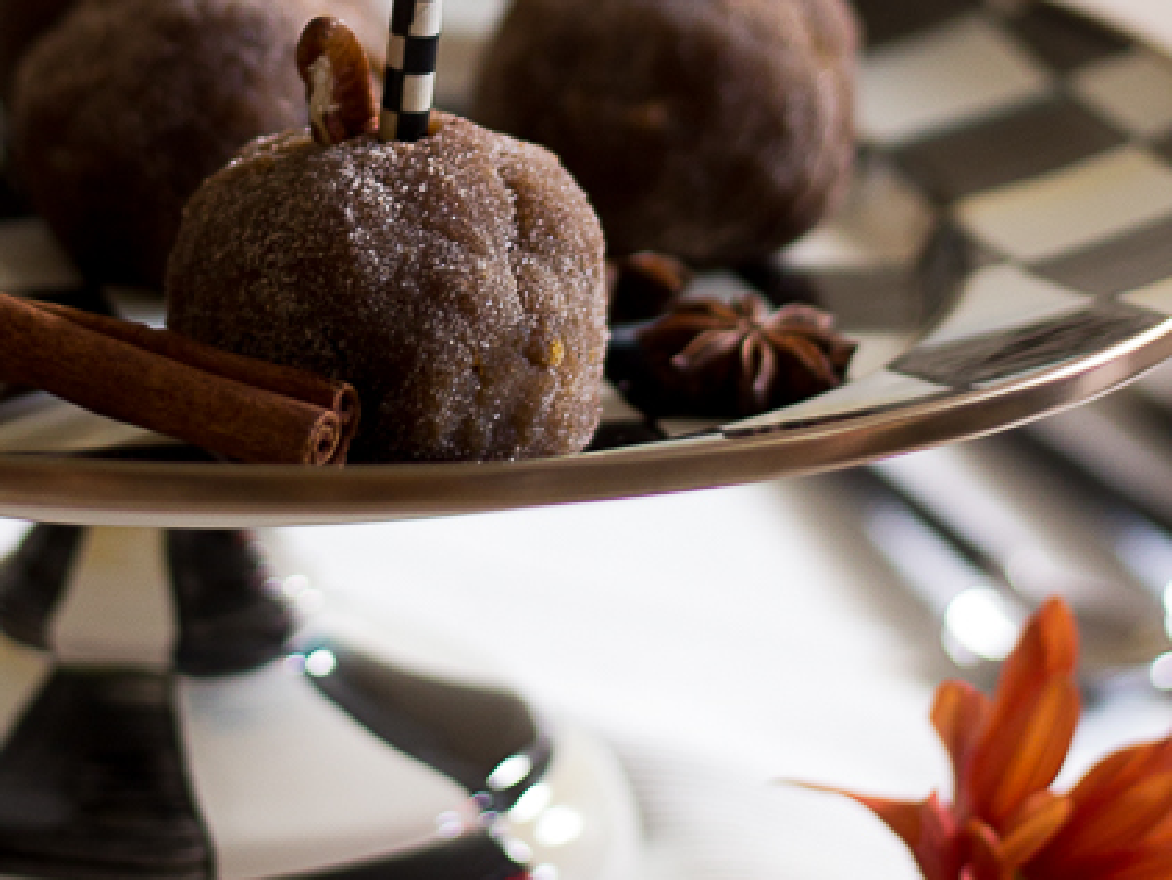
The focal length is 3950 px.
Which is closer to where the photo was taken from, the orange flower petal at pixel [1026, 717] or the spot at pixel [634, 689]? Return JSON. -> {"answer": "orange flower petal at pixel [1026, 717]"}
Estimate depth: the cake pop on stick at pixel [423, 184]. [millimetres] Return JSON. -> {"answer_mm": 463}
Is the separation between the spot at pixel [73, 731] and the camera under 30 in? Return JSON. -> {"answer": true}
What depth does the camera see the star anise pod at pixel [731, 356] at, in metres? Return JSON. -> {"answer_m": 0.501}
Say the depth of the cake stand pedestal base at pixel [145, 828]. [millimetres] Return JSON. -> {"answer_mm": 514}
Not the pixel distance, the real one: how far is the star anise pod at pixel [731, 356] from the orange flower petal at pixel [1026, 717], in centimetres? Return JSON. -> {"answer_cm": 5.8}
